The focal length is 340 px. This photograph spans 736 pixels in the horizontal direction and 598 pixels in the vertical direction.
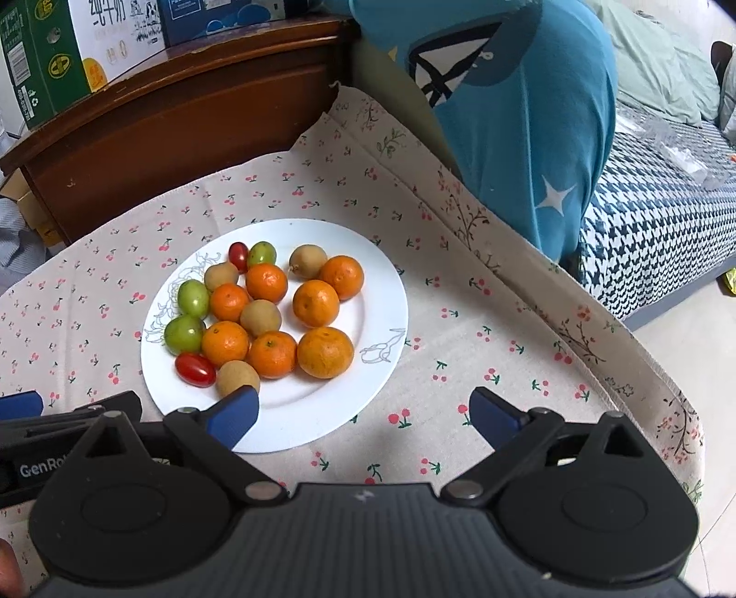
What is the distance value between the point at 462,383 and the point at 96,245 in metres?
0.417

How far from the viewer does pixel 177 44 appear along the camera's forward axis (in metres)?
0.404

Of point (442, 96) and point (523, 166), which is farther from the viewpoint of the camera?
point (442, 96)

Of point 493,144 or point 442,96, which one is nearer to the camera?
point 493,144

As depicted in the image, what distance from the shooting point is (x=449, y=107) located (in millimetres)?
196

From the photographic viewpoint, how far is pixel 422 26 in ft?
0.612

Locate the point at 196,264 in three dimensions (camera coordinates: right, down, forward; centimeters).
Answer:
(-14.6, -3.8, 27.4)

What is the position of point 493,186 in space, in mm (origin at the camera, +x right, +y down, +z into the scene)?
(80, -75, 190)

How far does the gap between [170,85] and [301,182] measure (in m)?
0.201

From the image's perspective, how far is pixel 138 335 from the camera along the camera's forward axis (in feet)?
0.809

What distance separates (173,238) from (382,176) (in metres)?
0.222

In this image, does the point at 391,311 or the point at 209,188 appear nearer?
the point at 391,311

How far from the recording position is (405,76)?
0.241 meters

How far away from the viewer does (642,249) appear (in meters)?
0.279

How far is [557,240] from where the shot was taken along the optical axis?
19.8cm

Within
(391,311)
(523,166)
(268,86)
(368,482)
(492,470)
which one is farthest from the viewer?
(268,86)

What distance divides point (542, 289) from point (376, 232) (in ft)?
0.516

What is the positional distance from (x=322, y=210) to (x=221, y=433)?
268 mm

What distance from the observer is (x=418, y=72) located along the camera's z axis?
21.3cm

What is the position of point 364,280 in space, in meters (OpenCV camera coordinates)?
(0.001, -0.020, 0.248)

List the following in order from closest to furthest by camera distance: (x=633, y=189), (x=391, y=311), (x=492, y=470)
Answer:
(x=492, y=470)
(x=391, y=311)
(x=633, y=189)

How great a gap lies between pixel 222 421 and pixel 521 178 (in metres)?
0.187

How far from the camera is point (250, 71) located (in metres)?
0.307
